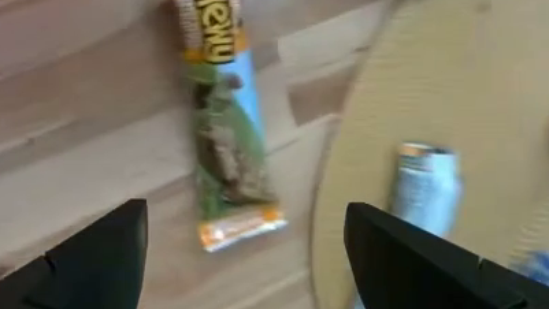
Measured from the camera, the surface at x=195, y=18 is 6.4 inches away.
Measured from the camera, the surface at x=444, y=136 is 10.4 inches away.
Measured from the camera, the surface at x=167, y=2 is 6.8 inches away.
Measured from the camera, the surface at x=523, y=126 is 11.5 inches away.
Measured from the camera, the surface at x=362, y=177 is 9.8 inches away.
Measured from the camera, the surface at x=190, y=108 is 7.6 inches away.
